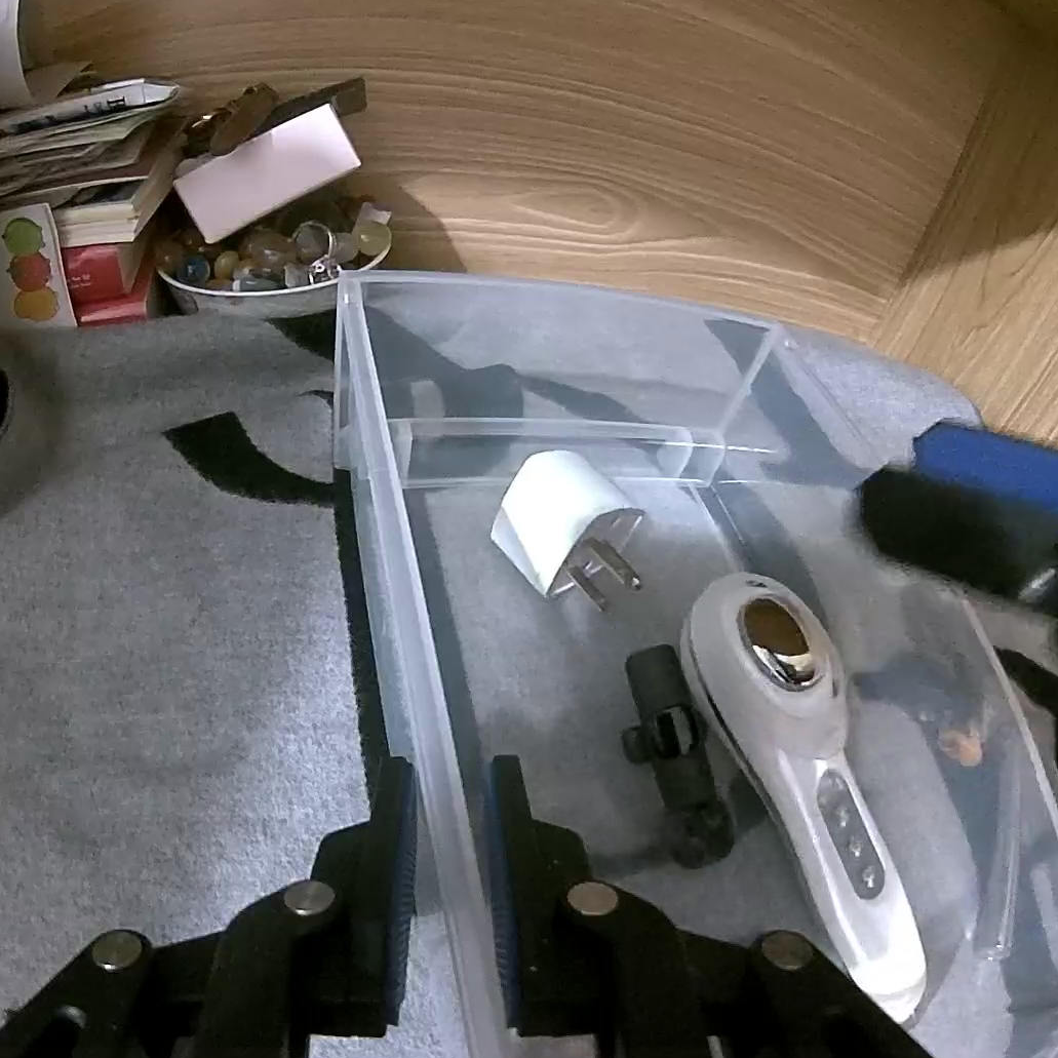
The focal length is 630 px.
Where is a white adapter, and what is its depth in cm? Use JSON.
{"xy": [562, 527], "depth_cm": 17.5}
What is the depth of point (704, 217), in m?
0.316
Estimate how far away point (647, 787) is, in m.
0.170
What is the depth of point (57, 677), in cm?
16.0
